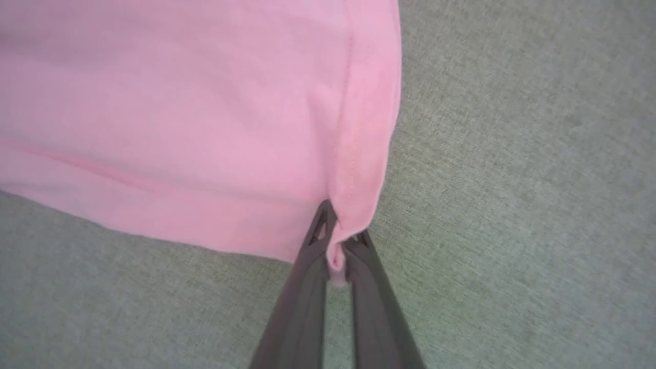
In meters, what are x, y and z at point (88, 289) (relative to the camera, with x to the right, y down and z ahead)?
(-0.106, 0.047, 0.108)

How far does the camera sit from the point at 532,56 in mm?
105

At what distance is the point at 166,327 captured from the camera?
107mm

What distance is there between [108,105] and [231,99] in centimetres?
5.1

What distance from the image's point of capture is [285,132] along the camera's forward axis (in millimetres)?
100

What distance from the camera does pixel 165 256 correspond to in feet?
0.348

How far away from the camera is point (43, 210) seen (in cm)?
10.8

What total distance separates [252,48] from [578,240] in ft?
0.510

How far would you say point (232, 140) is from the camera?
3.92 inches

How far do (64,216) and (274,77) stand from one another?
11.2cm

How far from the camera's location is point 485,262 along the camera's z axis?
102 millimetres

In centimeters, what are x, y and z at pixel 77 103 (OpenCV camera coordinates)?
(-10.3, -3.3, 10.0)

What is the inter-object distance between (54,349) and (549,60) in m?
0.260

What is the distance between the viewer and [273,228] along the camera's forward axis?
0.333 ft

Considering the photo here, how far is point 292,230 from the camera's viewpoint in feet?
0.333

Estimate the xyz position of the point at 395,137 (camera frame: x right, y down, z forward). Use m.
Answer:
(0.028, -0.019, 0.104)

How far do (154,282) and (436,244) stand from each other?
11.9 cm
